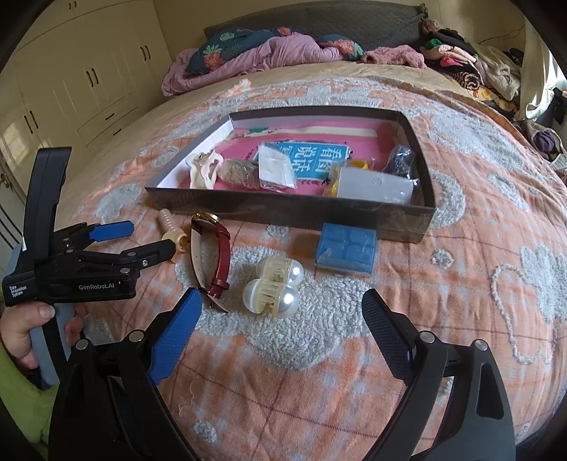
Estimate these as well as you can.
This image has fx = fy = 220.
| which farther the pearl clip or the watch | the watch |
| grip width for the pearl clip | 32 mm |
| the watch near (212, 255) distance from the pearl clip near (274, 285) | 80 mm |
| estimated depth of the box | 177 mm |
